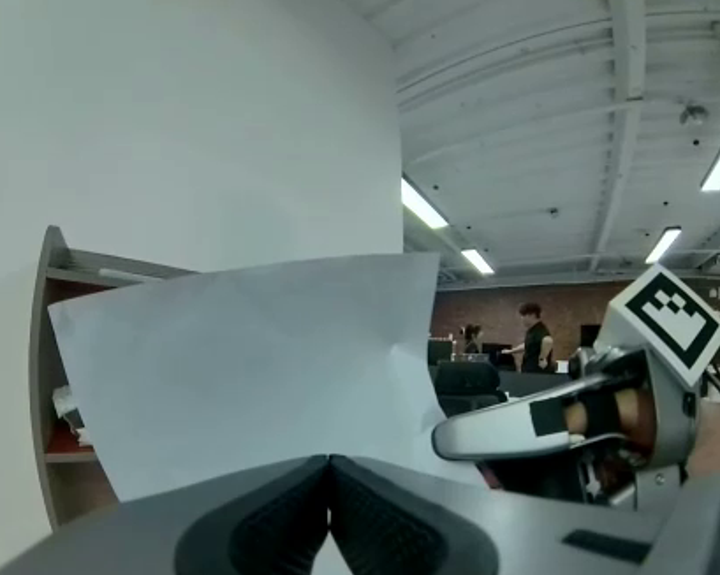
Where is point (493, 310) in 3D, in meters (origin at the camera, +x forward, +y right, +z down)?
(5.059, 2.661, 0.402)

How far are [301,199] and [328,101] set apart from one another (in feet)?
1.416

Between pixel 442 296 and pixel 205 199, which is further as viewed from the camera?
pixel 442 296

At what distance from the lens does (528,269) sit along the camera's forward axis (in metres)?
4.794

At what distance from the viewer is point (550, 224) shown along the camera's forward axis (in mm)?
3276

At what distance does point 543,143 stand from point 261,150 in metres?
2.467

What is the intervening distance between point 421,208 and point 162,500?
259.6 cm

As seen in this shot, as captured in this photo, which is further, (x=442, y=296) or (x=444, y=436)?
(x=442, y=296)

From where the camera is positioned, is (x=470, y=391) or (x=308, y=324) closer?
(x=308, y=324)

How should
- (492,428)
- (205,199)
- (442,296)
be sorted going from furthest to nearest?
(442,296), (205,199), (492,428)

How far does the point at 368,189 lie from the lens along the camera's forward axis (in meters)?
0.935

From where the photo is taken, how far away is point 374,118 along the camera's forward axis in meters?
1.041

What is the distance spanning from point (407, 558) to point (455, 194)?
330.4 cm

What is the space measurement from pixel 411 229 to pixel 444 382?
2.876 m

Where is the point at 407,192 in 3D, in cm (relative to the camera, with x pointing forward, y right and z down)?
(219.2, 39.8, -79.2)

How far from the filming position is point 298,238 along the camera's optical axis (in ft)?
2.154

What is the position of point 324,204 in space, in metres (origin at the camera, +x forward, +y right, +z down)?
(0.747, -0.097, -0.237)

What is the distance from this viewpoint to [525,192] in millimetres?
2725

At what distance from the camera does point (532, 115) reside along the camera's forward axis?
1736 millimetres

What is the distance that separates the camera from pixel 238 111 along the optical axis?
55.4 centimetres

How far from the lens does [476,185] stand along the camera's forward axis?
2.744m

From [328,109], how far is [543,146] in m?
2.192

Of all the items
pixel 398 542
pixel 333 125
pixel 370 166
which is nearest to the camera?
pixel 398 542
